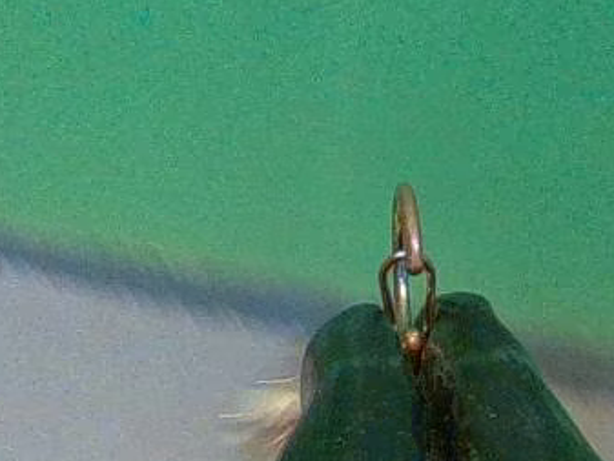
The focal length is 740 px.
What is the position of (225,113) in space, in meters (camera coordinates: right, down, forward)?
(-0.017, -0.024, 0.161)

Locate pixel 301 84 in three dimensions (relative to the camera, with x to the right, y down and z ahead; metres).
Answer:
(-0.001, -0.029, 0.154)

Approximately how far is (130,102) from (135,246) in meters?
0.04

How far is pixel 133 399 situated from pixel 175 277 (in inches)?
2.32

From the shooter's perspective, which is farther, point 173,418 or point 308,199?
point 173,418

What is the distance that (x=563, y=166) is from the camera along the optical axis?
0.500 ft

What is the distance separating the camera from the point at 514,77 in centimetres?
14.4

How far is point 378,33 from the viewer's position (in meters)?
0.14

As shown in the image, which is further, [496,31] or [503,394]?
[496,31]

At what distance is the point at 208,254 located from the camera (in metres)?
0.19

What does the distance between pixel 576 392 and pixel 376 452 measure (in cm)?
14.5

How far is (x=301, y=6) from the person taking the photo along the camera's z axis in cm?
14.5

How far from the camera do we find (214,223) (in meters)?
0.18

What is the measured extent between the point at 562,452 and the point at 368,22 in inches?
3.96

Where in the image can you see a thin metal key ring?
(405, 256)

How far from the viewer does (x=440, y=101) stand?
0.15 meters

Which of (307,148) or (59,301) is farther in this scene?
(59,301)

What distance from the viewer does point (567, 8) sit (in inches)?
5.34
